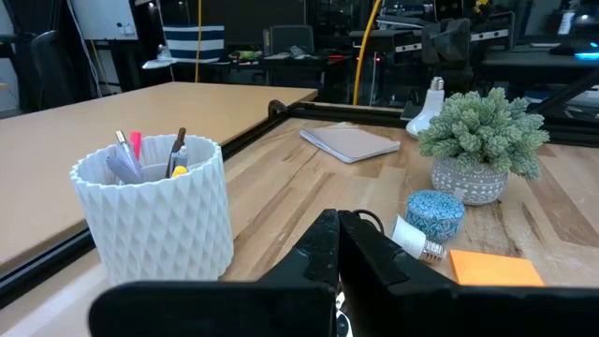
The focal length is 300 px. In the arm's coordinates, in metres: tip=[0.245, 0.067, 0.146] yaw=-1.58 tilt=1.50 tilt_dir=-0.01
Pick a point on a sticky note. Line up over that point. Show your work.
Sticky note: at (494, 270)
Going straight down, the gripper lands: below the picture
Gap right in the picture ≈ 0.177 m
Gap up in the picture ≈ 0.137 m
Picture right, in the arm's axes = (cos(yaw), sin(yaw)) = (cos(-1.58), sin(-1.58)) = (-0.009, -1.000)
Picture up, in the arm's axes = (-sin(yaw), cos(yaw)) = (1.000, -0.009)
Move = gap right × picture right + gap up × picture up = 0.177 × (-0.009, -1.000) + 0.137 × (1.000, -0.009) = (0.135, -0.178) m
New position = tip + move = (0.245, 0.067) + (0.135, -0.178) = (0.380, -0.111) m
Distance to move = √(0.135² + (-0.178)²) = 0.223 m
Lined up already (within 0.02 m)? 0.223 ≥ 0.02, so no
